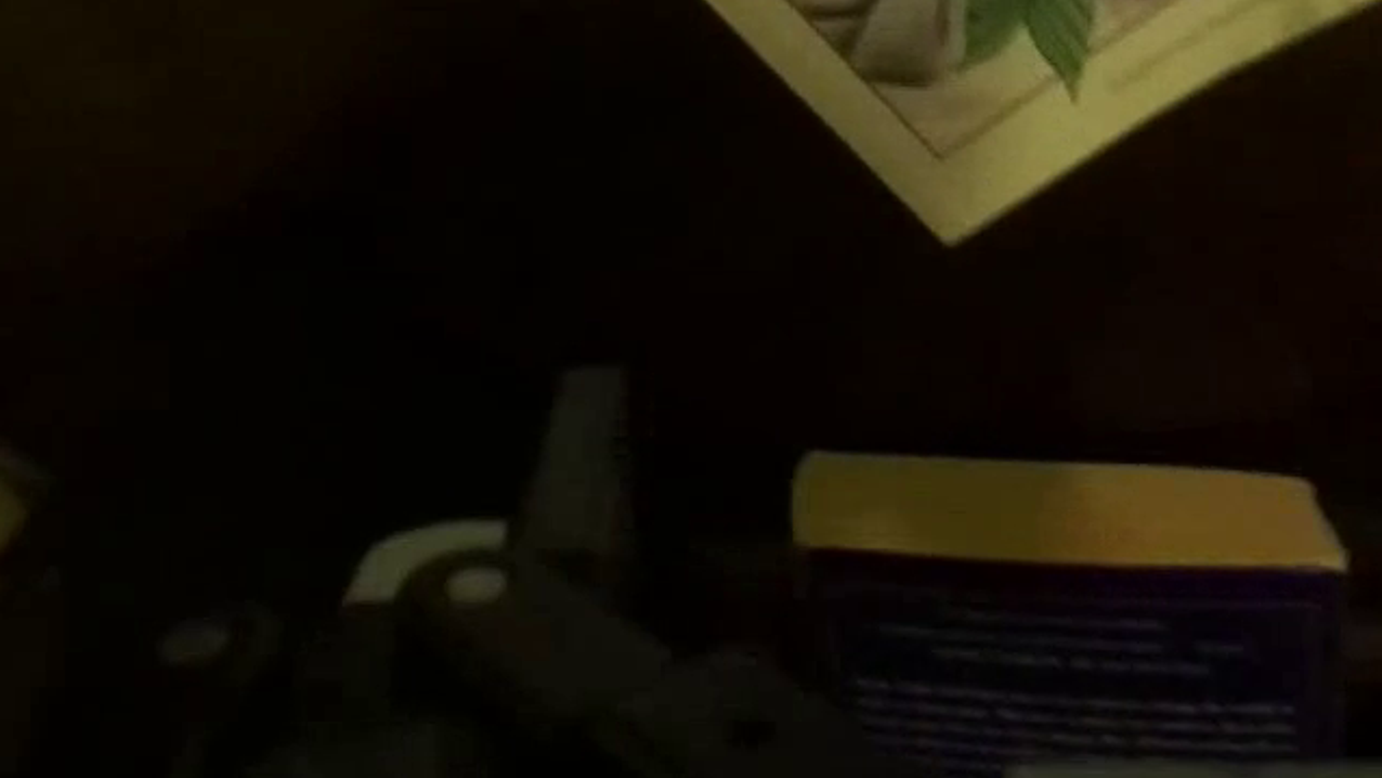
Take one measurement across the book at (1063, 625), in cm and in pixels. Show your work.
Actual size ~ 9.9 cm
Endpoints: (817, 615), (1336, 638)
Size in the image = sqrt((1336 - 817)**2 + (638 - 615)**2) = 520 px
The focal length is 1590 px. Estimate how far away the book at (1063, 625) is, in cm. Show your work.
Distance from the camera = focal length * actual size / size in the image = 1590 * 9.9 / 520 = 30.3 cm
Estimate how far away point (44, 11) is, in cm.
34.5
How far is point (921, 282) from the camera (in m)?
0.32
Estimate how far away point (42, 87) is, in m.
0.35
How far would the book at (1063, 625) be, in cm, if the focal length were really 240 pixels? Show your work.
Distance from the camera = focal length * actual size / size in the image = 240 * 9.9 / 520 = 4.6 cm
